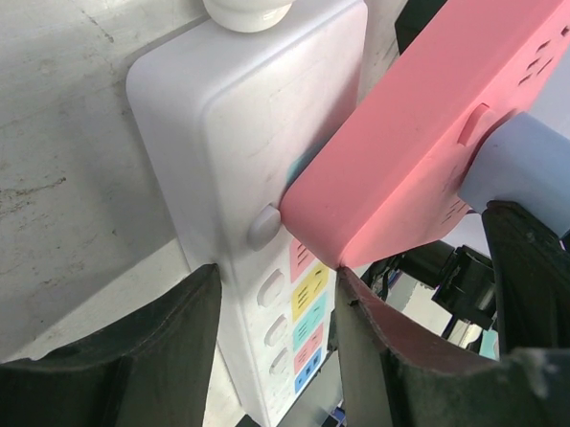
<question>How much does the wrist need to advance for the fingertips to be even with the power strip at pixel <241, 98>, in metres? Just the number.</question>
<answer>0.008</answer>
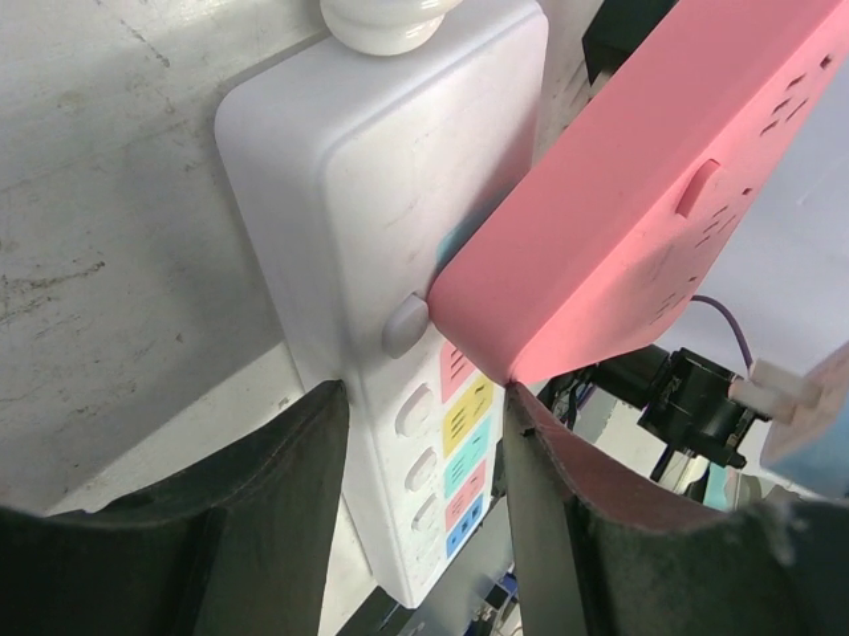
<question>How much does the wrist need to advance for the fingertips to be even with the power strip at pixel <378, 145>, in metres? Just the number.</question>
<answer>0.008</answer>
